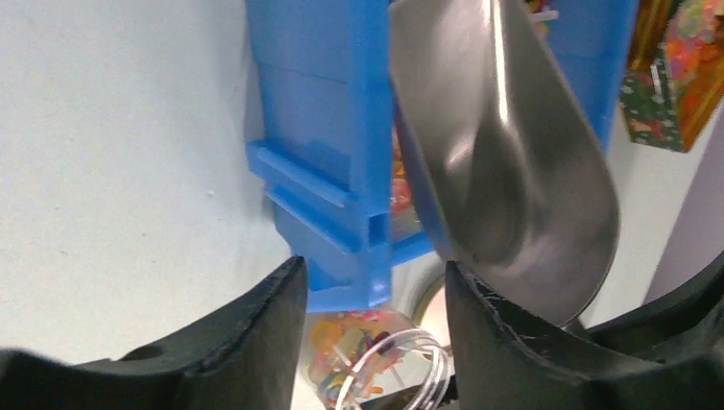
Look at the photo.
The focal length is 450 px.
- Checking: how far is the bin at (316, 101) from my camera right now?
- 171 mm
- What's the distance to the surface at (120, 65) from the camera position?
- 193 mm
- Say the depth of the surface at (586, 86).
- 216 mm
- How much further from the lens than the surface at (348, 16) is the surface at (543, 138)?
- 54 mm
